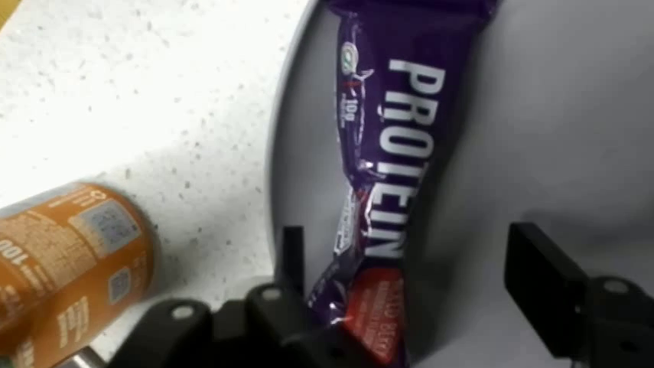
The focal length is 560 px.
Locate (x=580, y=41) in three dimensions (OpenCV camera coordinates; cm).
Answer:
(7.5, -4.2, 16.9)

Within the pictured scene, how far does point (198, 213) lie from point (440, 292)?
3.73 inches

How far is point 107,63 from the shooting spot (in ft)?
0.67

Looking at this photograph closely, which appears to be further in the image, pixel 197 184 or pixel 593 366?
pixel 197 184

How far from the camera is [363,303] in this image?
0.553ft

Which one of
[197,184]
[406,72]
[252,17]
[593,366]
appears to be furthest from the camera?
[197,184]

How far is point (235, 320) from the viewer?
0.406 feet

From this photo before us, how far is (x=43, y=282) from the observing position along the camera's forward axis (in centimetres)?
16.0

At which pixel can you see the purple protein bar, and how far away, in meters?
[395,118], 0.160 meters

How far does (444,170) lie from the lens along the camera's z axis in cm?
18.7

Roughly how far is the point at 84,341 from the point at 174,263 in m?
0.05

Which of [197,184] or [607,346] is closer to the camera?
[607,346]

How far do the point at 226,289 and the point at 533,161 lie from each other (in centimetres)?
12.3

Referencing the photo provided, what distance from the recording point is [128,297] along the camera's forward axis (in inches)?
7.91

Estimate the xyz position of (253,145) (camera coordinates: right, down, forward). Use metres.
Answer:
(-0.027, -0.014, 0.201)

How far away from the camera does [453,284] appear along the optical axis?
197 millimetres

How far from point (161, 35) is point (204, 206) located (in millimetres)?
64

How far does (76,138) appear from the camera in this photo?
8.47 inches
